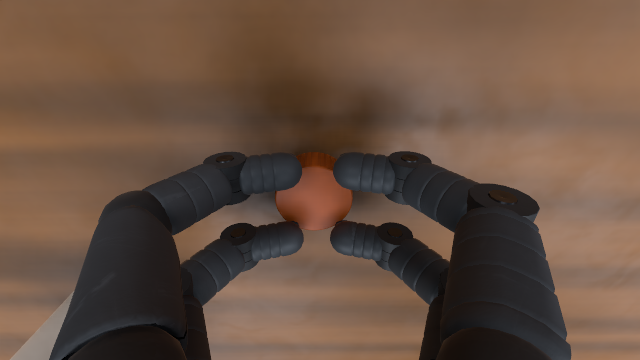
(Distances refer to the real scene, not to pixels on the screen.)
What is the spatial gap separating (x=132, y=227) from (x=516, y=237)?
0.296ft

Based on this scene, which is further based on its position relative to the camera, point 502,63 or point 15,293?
point 15,293

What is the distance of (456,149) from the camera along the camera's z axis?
13.2 cm

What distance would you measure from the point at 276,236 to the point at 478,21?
0.401 ft

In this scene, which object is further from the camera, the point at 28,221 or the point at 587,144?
the point at 28,221

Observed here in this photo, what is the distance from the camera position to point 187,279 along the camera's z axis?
0.096 metres

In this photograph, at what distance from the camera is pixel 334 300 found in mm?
189

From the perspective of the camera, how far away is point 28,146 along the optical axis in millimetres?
129

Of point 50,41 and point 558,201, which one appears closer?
point 50,41

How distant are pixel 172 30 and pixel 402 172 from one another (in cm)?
10.6

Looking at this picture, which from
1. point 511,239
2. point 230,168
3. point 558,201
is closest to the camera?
point 511,239

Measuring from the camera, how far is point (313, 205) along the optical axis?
0.128 metres

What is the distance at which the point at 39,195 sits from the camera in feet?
0.469

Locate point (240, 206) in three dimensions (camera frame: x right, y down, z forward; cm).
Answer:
(-4.5, 1.5, 14.8)

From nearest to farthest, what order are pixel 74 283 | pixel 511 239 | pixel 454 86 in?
pixel 511 239, pixel 454 86, pixel 74 283

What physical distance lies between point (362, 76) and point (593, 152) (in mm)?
125

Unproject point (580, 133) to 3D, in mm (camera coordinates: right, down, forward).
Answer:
(127, -23, 128)

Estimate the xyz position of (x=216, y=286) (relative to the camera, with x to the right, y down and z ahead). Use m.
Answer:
(-0.041, 0.042, 0.104)

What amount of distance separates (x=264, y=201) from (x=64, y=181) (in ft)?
0.343

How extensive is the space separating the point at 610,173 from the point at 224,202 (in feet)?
0.636

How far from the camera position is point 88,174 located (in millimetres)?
137

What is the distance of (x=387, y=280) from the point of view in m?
0.179

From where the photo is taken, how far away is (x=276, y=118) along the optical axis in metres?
0.123
